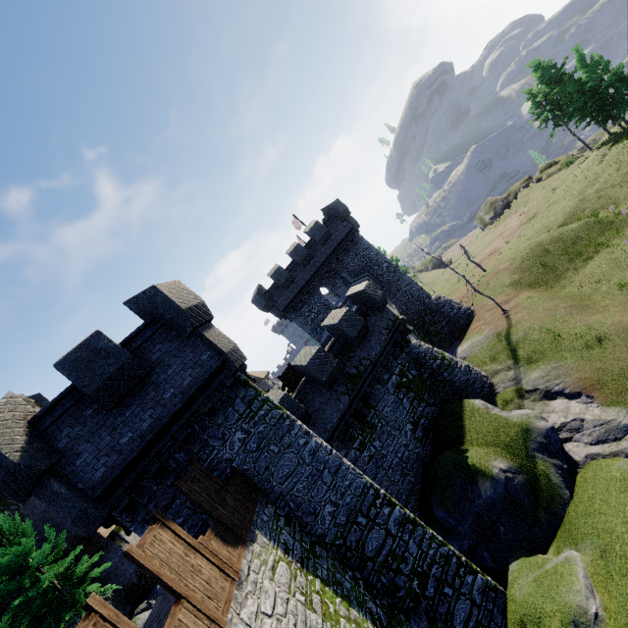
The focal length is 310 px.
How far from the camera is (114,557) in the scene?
83.1 ft

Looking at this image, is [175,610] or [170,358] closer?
[175,610]

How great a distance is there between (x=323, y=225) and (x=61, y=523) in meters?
32.4

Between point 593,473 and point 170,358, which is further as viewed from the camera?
point 593,473

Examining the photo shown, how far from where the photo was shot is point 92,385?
8203 mm

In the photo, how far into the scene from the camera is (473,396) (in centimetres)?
1864

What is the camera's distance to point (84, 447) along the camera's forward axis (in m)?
8.10

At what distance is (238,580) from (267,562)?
42.7 inches

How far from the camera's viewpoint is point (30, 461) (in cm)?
736

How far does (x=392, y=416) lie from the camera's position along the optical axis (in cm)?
1758

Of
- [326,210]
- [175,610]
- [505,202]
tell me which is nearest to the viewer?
[175,610]

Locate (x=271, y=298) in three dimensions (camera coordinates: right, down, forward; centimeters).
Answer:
(-376, -134, 2764)

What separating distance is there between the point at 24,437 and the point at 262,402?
6.03m

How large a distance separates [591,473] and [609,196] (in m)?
26.2

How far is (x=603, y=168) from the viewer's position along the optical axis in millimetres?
30219

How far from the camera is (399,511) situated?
10664 millimetres

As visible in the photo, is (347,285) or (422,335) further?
(347,285)

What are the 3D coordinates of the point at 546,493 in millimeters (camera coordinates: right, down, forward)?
(9117, 7035, 12336)

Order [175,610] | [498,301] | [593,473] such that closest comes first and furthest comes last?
[175,610], [593,473], [498,301]

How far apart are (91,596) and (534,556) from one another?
14361 mm

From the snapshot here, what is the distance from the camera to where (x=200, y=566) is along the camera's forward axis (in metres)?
6.15

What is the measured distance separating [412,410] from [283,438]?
10.4 metres

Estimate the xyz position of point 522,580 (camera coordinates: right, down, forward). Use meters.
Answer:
(7.10, 9.07, 10.70)
